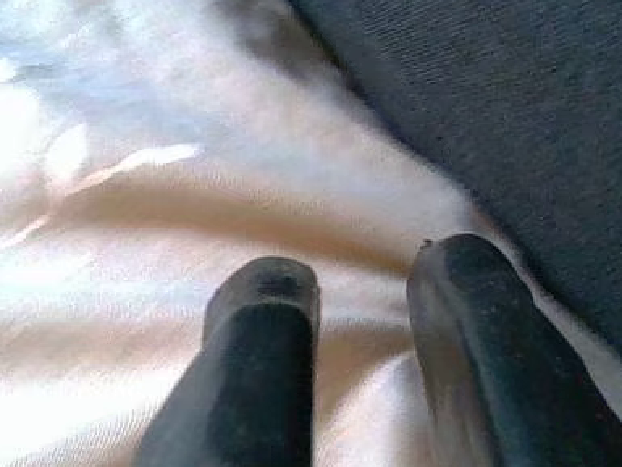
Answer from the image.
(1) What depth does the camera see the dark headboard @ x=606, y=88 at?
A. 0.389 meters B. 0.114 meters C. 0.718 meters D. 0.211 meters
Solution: B
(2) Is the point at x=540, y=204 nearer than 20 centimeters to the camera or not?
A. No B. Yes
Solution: B
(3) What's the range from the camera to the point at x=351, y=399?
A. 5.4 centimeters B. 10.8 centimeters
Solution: B
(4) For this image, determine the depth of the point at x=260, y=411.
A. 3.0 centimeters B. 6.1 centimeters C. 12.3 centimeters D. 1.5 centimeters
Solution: B
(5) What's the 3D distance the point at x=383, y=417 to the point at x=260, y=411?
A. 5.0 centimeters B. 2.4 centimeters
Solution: A
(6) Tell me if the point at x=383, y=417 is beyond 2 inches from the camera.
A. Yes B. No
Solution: A
